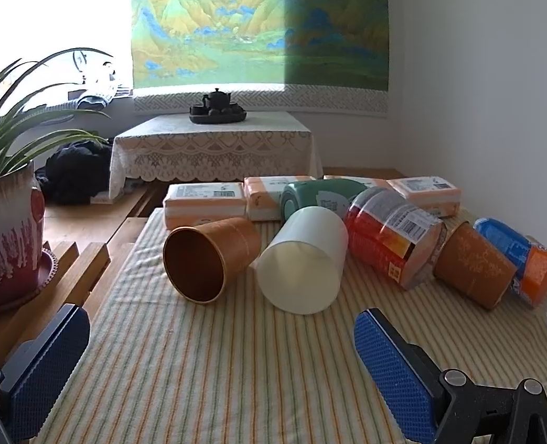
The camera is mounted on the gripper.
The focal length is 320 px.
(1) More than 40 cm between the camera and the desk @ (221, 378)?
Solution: no
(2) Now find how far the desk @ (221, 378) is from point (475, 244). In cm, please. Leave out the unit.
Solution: 27.9
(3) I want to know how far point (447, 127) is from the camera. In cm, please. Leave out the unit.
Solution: 133.9
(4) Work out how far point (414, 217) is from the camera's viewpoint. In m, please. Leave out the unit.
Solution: 0.308
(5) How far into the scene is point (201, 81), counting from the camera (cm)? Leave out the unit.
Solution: 161.7
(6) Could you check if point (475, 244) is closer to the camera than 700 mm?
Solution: yes
